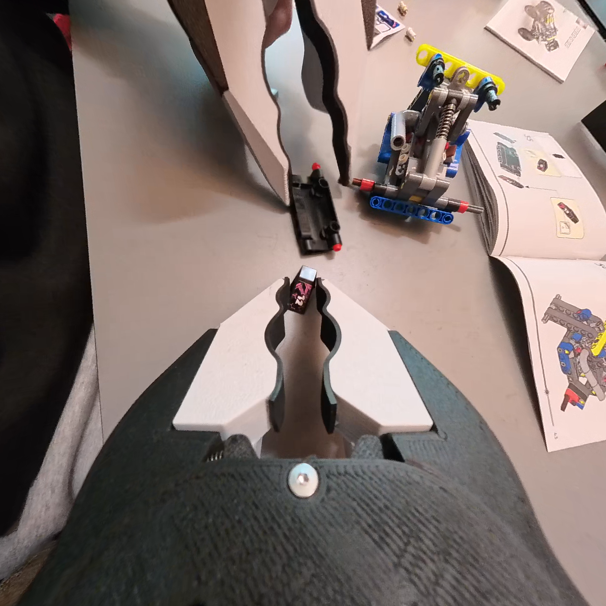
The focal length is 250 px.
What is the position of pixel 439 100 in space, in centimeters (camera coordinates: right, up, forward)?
(7.6, 11.3, 14.2)

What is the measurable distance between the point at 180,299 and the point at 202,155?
0.330 feet

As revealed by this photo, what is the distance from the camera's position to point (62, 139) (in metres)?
0.16

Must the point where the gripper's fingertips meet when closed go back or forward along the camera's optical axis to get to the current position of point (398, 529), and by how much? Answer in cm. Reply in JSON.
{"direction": "back", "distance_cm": 10.9}

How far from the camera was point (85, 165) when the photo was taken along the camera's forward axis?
0.500 ft

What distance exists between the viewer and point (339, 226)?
163mm

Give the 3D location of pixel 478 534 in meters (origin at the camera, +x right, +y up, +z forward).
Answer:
(0.030, -0.039, 0.043)

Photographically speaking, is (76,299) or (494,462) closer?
(494,462)

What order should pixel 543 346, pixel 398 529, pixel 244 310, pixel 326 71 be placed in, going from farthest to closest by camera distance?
1. pixel 543 346
2. pixel 326 71
3. pixel 244 310
4. pixel 398 529

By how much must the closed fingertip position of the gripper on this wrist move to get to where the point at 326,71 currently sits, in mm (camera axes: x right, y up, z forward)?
(13, 111, -15)

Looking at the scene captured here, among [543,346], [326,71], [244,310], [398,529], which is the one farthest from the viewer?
[543,346]

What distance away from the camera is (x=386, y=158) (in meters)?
0.18

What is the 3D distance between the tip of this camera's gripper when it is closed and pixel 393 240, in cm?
7.5

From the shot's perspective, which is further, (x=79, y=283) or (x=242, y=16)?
(x=79, y=283)

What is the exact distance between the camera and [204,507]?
4.6 centimetres

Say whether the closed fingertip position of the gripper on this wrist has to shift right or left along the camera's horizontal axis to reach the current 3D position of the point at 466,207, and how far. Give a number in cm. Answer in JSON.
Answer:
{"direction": "right", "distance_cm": 10.9}

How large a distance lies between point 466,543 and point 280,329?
3.13 inches

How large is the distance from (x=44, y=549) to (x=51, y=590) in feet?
0.74

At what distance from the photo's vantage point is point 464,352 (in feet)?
0.54

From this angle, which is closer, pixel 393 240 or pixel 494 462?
pixel 494 462

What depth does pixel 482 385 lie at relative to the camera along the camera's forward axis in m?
0.16

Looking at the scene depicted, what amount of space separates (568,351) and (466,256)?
88 mm

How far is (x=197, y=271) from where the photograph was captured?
0.15 meters

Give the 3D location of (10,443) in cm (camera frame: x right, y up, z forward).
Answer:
(-15.3, -7.4, 13.3)

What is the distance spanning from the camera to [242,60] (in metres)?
0.12

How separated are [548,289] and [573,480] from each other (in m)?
0.12

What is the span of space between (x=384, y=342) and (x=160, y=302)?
4.69 inches
